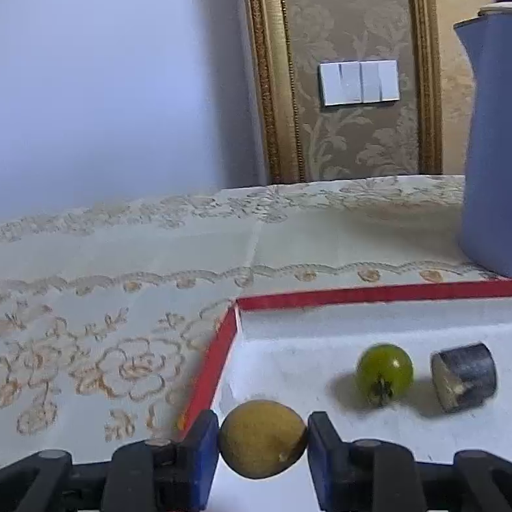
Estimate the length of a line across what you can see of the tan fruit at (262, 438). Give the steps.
Real size ≈ 2.3 cm
Opposite edges: (262, 399), (262, 479)
Size in the image = 479 - 399 = 80 px
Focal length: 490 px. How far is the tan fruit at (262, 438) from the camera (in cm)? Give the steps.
Depth = focal length · real size / size in the image = 490 · 2.3 / 80 = 14.1 cm
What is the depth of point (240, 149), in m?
1.03
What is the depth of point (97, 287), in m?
0.44
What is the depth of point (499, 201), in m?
0.36
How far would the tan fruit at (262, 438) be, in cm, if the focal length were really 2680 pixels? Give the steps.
Depth = focal length · real size / size in the image = 2680 · 2.3 / 80 = 77.0 cm
